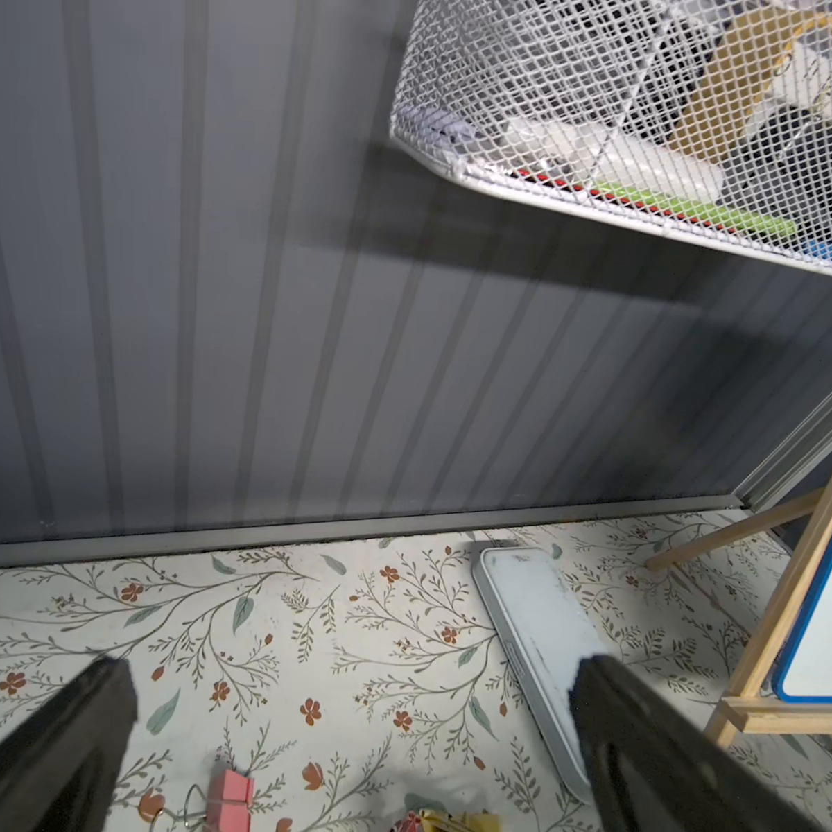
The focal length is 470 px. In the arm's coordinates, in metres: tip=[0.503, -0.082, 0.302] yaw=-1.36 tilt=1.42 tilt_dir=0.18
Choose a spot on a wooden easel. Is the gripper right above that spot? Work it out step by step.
Wooden easel: pixel (747, 712)
Spot straight below the gripper: below the image
Gap right in the image ≈ 0.344 m
Gap up in the image ≈ 0.115 m
Image right, in the arm's axes = (cos(yaw), sin(yaw)) = (cos(-1.36), sin(-1.36)) = (0.209, -0.978)
Image up, in the arm's axes = (-sin(yaw), cos(yaw)) = (0.978, 0.209)
Move = gap right × image right + gap up × image up = 0.344 × (0.209, -0.978) + 0.115 × (0.978, 0.209) = (0.184, -0.312) m
Goal = tip + move = (0.503, -0.082) + (0.184, -0.312) = (0.687, -0.394) m
Distance to move = √(0.184² + (-0.312)²) = 0.362 m
Lined up (within 0.02 m)? 0.362 ≥ 0.02, so no
